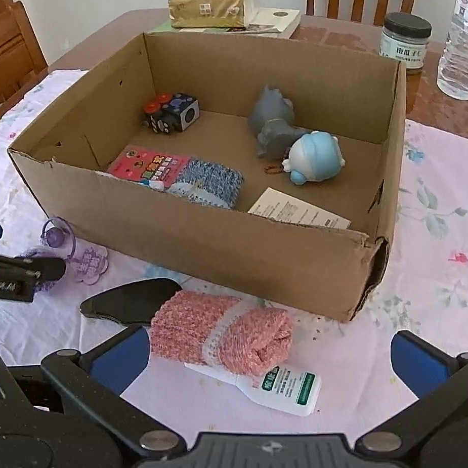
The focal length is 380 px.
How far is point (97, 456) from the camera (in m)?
0.049
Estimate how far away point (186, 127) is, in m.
0.403
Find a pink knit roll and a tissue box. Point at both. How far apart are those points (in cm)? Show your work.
Pink knit roll: at (224, 333), depth: about 21.5 cm
Tissue box: at (211, 6), depth: about 50.5 cm
Difference in the image plane: about 43.2 cm
Depth difference = 50.5 - 21.5 = 29.0 cm
Distance = sqrt(difference in the image plane^2 + depth difference^2) = sqrt(43.2^2 + 29.0^2) = 52.0 cm
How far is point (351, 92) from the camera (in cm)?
34.3
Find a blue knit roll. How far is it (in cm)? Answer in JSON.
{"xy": [211, 183], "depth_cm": 30.3}
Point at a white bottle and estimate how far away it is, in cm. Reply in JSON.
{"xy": [285, 386], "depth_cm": 22.8}
